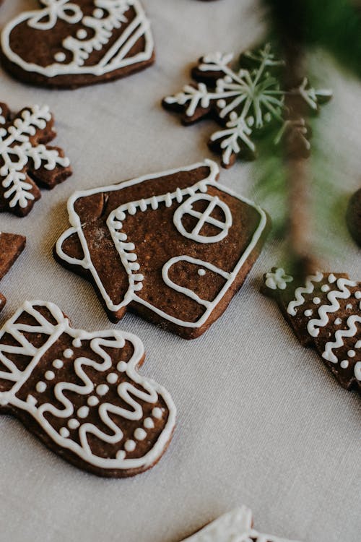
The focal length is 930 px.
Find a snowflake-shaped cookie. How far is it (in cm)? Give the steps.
Location: (246, 102)
Endpoints: (167, 97), (315, 111)
Apparent span = √((315 - 167)² + (111 - 97)²) = 149 px
Actual span ≈ 6.3 cm
Depth = focal length · actual span / apparent span = 930 · 6.3 / 149 = 39.3 cm
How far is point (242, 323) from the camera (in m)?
0.355
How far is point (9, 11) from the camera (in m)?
0.411
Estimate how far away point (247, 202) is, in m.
0.371
